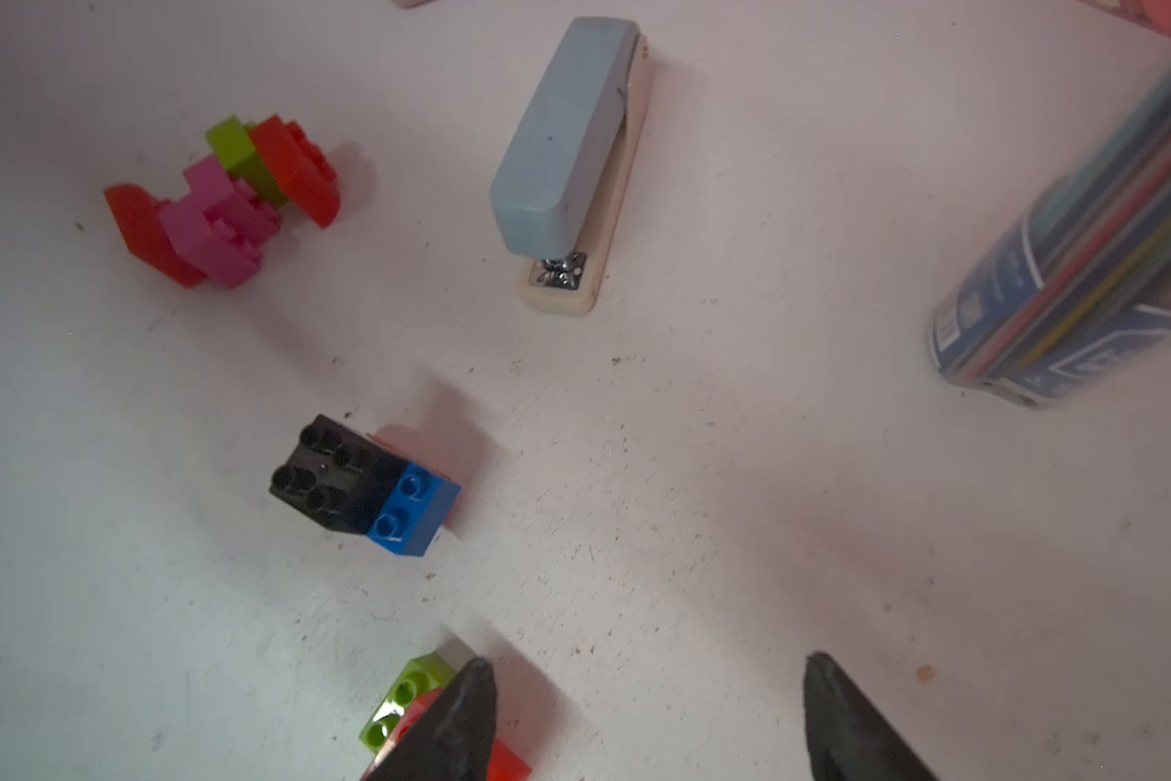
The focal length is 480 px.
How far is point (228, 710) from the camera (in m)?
0.209
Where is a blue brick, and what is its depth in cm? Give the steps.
Pixel: (414, 513)
Edge pixels: (388, 497), (439, 527)
Apparent size = √((439 - 388)² + (527 - 497)²) = 59 px
Real size ≈ 2.3 cm
Distance = focal length × real size / apparent size = 480 × 2.3 / 59 = 18.7 cm
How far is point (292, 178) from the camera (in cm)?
25.7
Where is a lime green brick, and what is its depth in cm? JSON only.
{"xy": [428, 672], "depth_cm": 19.5}
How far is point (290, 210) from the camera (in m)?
0.288
